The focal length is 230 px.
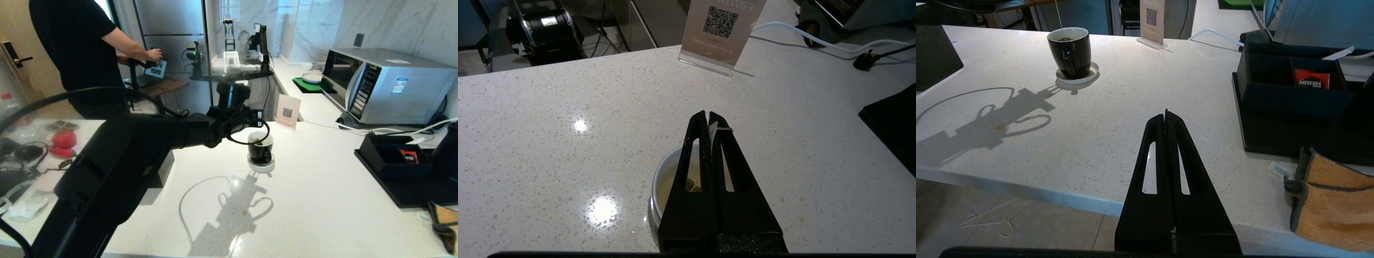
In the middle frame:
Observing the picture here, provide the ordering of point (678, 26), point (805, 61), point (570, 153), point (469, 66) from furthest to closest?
point (469, 66) > point (678, 26) > point (805, 61) > point (570, 153)

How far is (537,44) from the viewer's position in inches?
34.93

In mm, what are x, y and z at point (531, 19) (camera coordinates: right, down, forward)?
(-580, -414, 846)

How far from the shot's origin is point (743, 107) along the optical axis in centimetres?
37.2

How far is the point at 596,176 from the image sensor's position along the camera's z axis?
27.4 centimetres

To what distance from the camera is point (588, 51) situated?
110.8 centimetres

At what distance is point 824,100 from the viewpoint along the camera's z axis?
16.50 inches

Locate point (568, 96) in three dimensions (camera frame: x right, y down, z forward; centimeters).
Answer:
(-16.6, -4.8, 31.7)

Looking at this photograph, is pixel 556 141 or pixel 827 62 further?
pixel 827 62

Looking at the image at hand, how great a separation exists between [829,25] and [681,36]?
41.1 centimetres

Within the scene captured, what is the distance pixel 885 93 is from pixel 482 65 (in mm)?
1694

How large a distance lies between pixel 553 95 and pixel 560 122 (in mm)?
46

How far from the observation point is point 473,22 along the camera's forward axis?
1.152 metres

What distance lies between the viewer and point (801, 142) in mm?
362

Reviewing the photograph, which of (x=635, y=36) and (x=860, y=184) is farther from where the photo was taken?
(x=635, y=36)

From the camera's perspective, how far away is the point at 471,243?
0.219 metres

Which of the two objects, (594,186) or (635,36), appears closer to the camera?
(594,186)

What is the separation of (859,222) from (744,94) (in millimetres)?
245

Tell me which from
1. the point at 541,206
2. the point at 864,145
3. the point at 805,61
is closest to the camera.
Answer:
the point at 541,206

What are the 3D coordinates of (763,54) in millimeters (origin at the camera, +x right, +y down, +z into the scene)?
(145, -149, 448)

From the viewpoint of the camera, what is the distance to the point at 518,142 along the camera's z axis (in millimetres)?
274

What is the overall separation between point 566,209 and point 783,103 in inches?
13.94

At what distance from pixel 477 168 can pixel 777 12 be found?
61.7 cm
